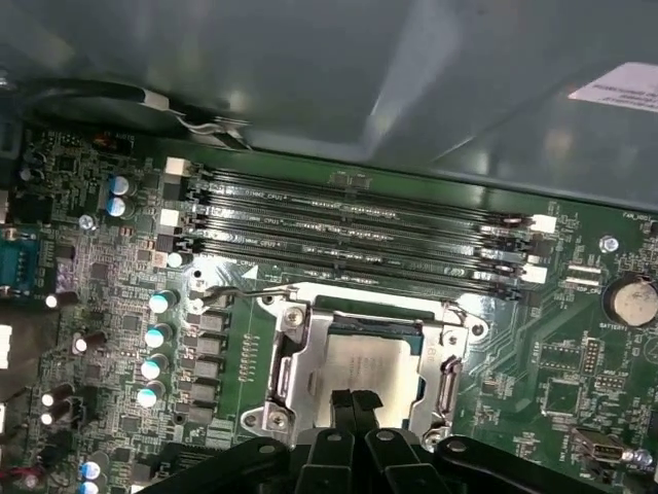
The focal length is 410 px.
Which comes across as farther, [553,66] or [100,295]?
[100,295]

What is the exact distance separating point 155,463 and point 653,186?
22.1 cm

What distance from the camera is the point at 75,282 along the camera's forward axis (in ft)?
0.582

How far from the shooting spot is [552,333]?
7.19 inches

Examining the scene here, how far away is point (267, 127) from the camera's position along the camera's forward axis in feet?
0.503

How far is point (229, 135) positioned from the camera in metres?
0.169

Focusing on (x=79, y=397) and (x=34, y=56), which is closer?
(x=34, y=56)

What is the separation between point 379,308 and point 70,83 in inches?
5.34

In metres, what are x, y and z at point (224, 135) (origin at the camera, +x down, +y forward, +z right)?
(-0.048, 0.168, -0.042)

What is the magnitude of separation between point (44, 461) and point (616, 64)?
22.3cm

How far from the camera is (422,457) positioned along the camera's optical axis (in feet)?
0.338

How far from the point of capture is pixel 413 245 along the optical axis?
0.177 meters

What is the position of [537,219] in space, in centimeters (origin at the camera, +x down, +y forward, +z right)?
(-1.3, 16.2, 8.4)

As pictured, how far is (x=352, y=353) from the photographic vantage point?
0.570ft

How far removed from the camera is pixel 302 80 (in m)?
0.098

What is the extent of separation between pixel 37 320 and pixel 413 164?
0.165 m

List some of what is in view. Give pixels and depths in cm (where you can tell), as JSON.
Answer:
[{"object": "thin wire lever", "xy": [253, 293]}, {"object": "socket", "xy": [437, 327], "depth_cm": 17.5}, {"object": "chip", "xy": [375, 360], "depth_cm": 17.4}]

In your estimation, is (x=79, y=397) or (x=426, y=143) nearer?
(x=426, y=143)
